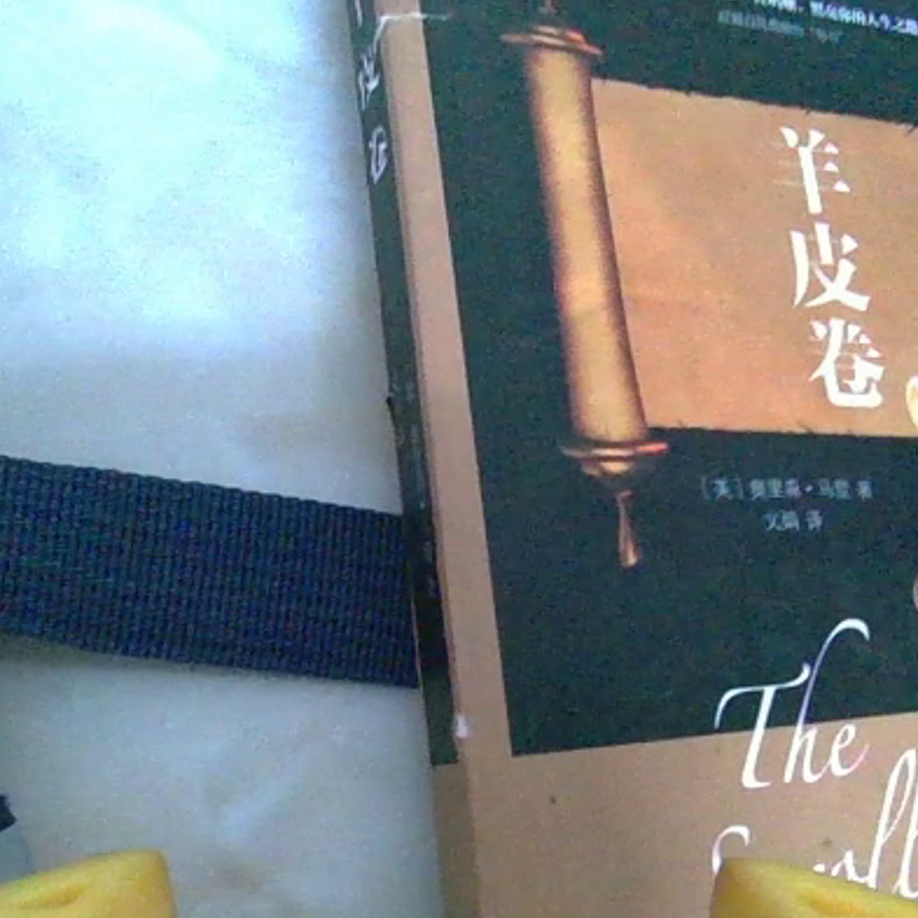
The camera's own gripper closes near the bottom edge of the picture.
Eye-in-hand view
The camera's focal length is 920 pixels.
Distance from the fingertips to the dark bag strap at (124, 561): 60 mm.
